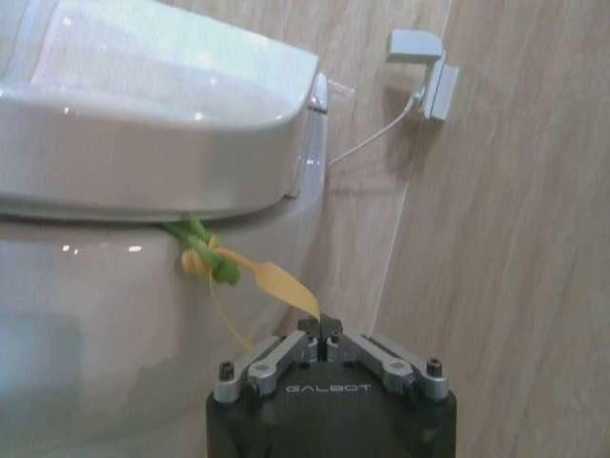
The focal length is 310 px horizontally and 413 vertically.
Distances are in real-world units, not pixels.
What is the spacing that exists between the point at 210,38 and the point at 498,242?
456mm

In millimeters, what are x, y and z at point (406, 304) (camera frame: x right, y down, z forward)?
(222, 122, 691)

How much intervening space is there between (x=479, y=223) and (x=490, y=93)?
177 millimetres

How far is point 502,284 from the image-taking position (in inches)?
15.65

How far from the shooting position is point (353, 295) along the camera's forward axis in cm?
77.3

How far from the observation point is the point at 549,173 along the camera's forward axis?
357 mm

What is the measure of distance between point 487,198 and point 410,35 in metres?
0.332

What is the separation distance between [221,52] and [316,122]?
0.242 metres

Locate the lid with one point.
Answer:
(143, 86)

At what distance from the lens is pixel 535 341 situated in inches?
12.99

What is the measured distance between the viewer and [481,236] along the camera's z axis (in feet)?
1.528

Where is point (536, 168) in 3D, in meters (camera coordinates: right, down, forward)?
(0.283, -0.059, 0.379)

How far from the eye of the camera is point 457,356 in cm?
46.2

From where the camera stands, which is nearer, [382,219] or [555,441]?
[555,441]

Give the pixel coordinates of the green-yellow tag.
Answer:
[272, 279]

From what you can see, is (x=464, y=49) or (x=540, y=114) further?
(x=464, y=49)

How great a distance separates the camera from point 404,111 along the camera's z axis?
726 mm

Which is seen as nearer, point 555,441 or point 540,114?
point 555,441

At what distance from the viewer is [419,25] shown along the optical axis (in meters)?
0.745
